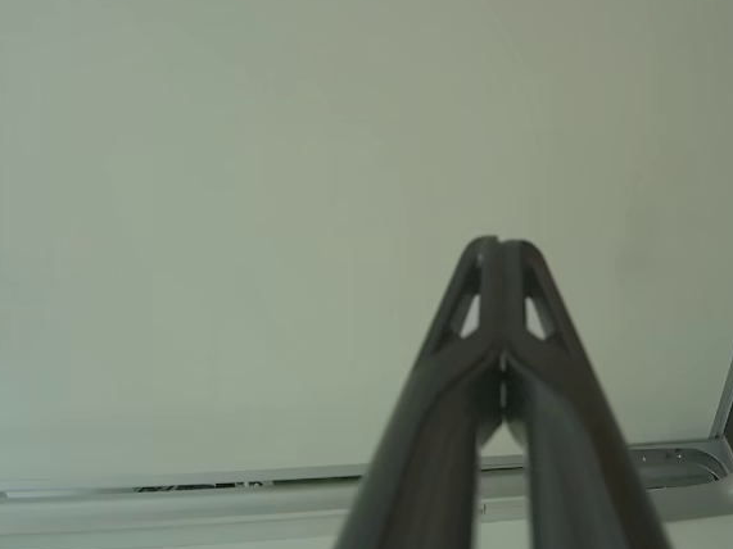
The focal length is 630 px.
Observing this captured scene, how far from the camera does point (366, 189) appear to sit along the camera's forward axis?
688 millimetres

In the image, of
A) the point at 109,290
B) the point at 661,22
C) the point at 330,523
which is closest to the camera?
the point at 661,22

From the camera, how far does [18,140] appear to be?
67.3 cm

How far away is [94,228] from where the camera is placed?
730mm

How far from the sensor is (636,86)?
0.60 m

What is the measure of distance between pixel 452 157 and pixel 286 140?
17.2 centimetres

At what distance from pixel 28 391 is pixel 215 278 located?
0.991 ft

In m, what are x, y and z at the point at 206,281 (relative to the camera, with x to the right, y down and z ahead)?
(-0.179, 0.006, 0.766)

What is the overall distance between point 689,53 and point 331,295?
482 millimetres

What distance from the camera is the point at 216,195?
700mm

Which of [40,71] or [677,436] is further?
[677,436]

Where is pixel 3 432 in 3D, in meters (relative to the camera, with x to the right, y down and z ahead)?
(-0.462, 0.201, 0.921)

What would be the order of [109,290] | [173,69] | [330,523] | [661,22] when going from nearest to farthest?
[661,22] < [173,69] < [109,290] < [330,523]

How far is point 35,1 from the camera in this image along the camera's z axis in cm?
59.3

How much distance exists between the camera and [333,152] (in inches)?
26.18

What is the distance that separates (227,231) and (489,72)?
0.33 meters

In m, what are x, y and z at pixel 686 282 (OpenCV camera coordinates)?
(0.396, 0.014, 0.734)

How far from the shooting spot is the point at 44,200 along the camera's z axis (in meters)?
0.71

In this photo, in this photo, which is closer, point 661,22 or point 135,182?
point 661,22

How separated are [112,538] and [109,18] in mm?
639

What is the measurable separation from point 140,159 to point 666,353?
0.68 meters

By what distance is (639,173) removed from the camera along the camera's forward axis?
653mm
